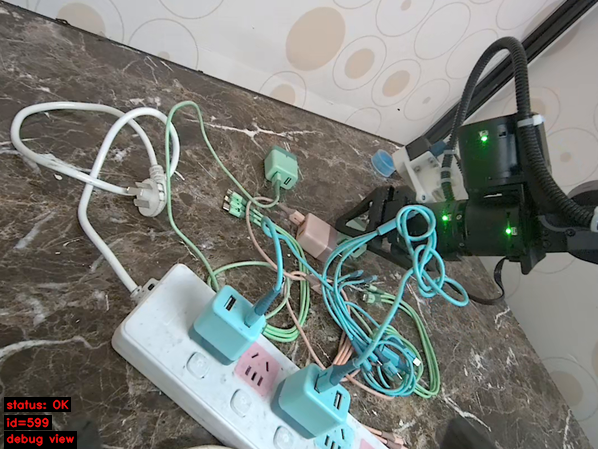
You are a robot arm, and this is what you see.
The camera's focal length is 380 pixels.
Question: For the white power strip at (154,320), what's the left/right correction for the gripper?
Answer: left by 8.1 cm

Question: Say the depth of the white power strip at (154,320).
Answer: 27.7 cm

